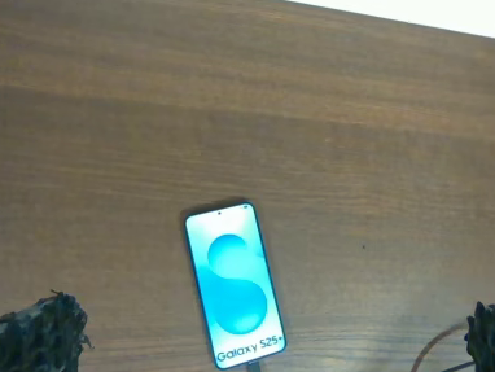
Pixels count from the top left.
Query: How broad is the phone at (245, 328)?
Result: around 7.3 cm
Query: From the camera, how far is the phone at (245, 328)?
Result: around 43.0 cm
